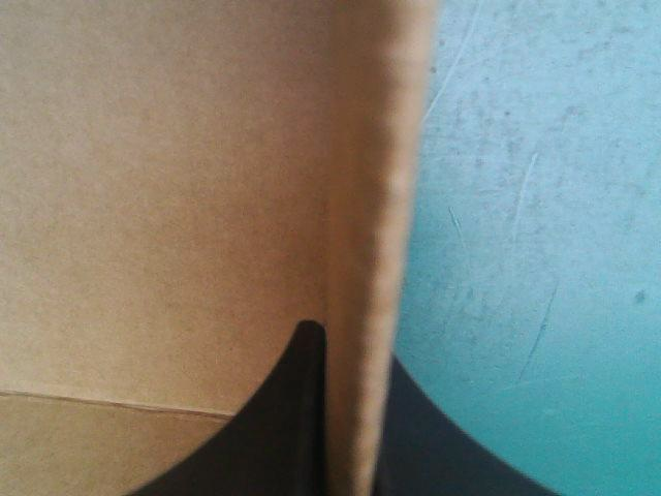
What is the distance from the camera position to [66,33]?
0.593ft

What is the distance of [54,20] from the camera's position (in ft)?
0.591

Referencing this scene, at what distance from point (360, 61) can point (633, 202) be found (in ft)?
0.372

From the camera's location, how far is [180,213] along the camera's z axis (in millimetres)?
191

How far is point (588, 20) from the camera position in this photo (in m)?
0.182

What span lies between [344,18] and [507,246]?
0.339 ft

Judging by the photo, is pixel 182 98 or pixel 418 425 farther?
pixel 182 98

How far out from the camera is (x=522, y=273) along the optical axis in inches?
7.76

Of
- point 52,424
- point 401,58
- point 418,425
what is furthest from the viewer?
point 52,424

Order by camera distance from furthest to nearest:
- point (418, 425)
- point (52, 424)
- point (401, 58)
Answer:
1. point (52, 424)
2. point (401, 58)
3. point (418, 425)

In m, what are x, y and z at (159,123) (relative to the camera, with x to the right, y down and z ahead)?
(-0.061, -0.036, 0.185)

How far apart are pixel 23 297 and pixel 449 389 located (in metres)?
0.171

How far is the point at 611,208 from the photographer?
19.1 centimetres

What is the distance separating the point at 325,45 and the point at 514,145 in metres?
0.078

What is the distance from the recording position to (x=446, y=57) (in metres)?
0.187

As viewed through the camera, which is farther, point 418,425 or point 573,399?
point 573,399

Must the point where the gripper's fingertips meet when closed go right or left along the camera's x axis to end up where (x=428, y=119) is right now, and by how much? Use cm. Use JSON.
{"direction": "right", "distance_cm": 3.5}

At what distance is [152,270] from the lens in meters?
0.195

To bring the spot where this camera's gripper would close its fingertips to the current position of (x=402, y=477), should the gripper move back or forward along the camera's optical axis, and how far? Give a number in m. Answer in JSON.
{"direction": "back", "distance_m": 0.060}

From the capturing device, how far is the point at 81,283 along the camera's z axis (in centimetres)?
19.7

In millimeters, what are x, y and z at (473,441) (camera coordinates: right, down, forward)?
(20, 31, 72)

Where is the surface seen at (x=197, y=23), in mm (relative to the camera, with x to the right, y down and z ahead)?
(-46, -70, 179)

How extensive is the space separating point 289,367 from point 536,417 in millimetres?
151

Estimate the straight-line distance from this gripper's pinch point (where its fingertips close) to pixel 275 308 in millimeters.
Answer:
79

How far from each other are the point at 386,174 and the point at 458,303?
0.060 metres

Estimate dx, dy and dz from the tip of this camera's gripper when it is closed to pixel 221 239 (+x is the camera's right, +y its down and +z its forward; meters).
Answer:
(-0.042, -0.026, 0.071)

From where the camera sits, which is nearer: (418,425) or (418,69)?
(418,425)
